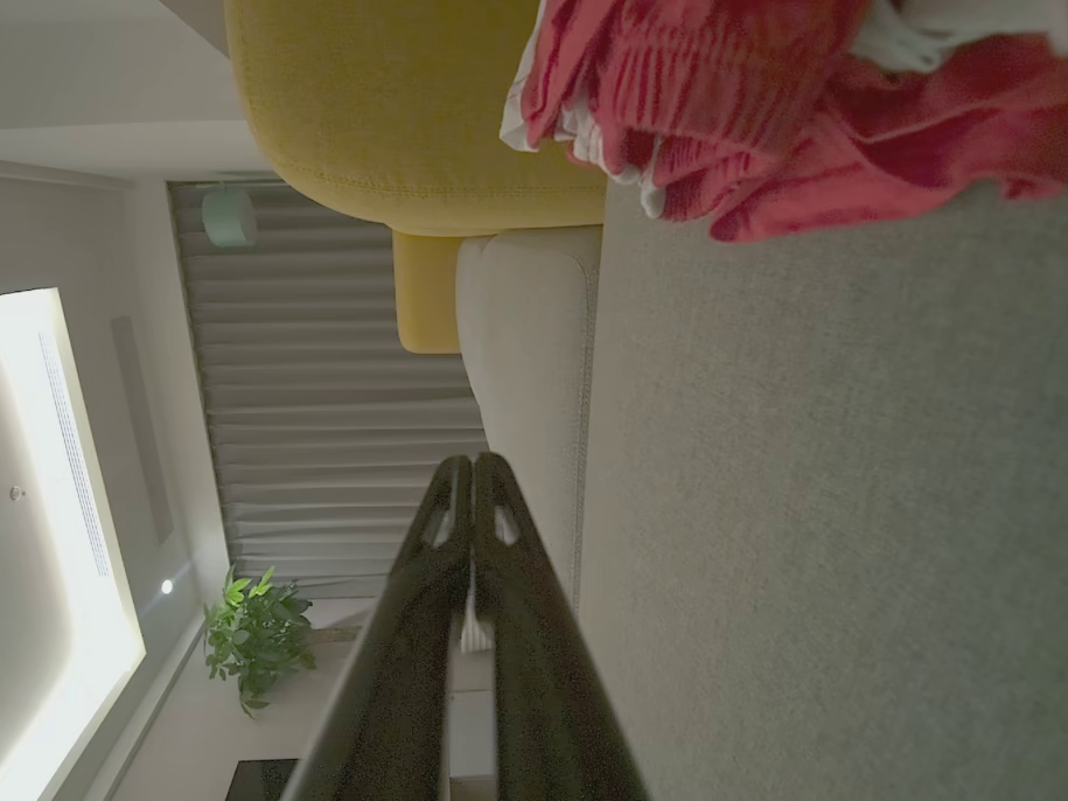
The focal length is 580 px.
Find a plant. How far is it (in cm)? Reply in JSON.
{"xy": [257, 624], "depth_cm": 361.6}
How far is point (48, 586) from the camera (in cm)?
289.7
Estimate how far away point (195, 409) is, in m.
4.002
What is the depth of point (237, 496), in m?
4.241
